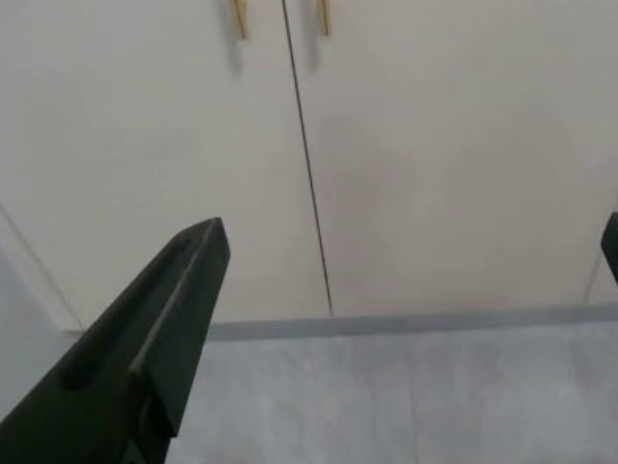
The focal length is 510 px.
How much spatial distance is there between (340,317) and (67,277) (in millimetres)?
419

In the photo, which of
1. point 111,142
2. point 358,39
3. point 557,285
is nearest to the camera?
point 358,39

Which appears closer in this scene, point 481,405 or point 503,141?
point 503,141

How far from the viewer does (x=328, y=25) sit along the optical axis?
498 millimetres

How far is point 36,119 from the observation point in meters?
0.602

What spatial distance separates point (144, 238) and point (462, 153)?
0.429 meters

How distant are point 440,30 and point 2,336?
68.3 centimetres

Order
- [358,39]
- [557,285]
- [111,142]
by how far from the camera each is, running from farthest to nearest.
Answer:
1. [557,285]
2. [111,142]
3. [358,39]

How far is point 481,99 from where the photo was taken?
54.3cm

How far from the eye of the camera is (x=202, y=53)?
0.538 metres

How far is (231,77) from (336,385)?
510 millimetres

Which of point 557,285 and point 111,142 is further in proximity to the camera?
point 557,285

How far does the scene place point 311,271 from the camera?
0.731 m

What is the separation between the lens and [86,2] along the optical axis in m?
0.514

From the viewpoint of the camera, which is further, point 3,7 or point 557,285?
point 557,285

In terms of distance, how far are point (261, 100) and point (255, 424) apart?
49.5 centimetres

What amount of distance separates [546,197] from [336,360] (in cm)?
44.2

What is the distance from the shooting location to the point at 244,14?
504 mm

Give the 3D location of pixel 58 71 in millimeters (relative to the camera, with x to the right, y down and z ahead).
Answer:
(-253, -164, 562)

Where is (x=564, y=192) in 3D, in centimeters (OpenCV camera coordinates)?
(32.9, -5.1, 61.6)

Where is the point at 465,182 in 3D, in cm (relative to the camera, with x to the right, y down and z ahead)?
(19.6, -6.3, 61.6)

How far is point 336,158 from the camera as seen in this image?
60.7 cm

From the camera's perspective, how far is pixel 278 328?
0.907 metres
